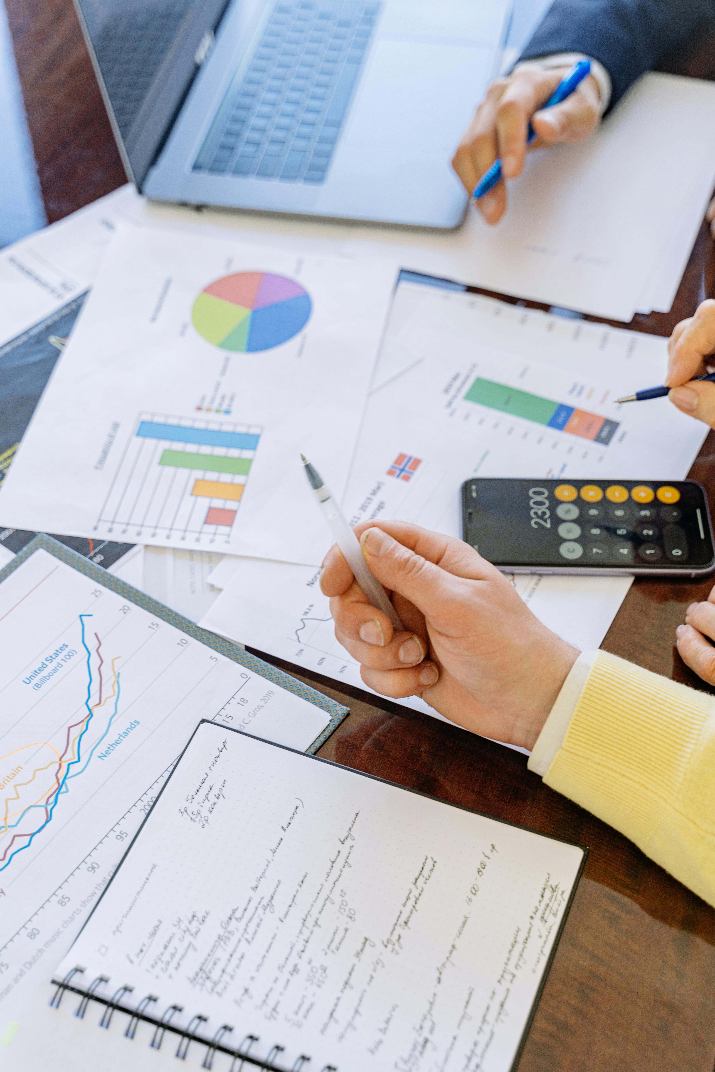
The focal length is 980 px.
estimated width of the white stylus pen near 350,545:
1 centimeter
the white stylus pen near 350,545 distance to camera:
55 centimeters
